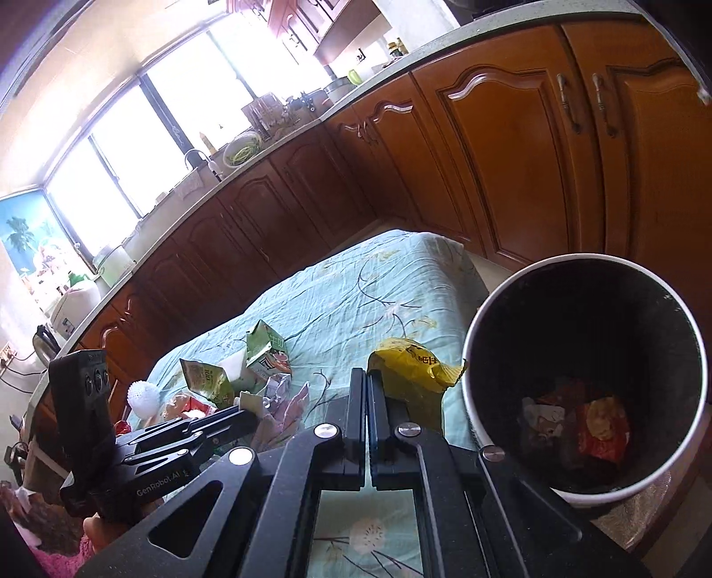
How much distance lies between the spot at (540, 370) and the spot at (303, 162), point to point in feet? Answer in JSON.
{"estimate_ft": 5}
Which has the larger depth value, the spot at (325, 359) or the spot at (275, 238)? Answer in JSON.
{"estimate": "spot at (275, 238)"}
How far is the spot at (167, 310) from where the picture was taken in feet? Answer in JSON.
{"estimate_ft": 5}
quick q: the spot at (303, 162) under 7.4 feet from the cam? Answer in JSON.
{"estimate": true}
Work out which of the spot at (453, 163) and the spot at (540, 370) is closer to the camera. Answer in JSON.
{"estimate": "spot at (540, 370)"}
